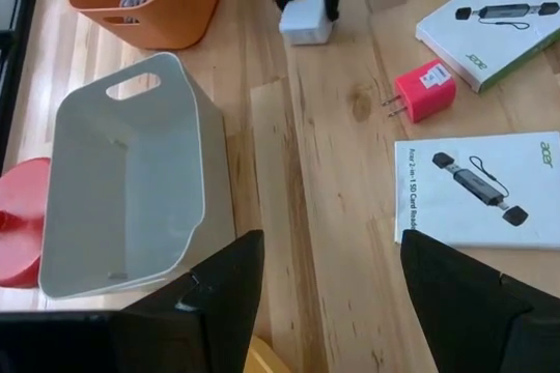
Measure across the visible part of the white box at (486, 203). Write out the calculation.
Actual span ≈ 8.5 cm
Edge pixels: (486, 136), (486, 247)
Span in the image = 247 - 136 = 111 px
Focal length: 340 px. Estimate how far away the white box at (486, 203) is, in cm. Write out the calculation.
Depth = focal length * actual span / span in the image = 340 * 8.5 / 111 = 26.0 cm
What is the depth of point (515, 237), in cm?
23.2
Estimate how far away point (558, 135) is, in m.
0.242
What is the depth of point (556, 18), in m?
0.273
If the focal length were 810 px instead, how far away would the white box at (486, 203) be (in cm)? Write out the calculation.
Depth = focal length * actual span / span in the image = 810 * 8.5 / 111 = 62.0 cm
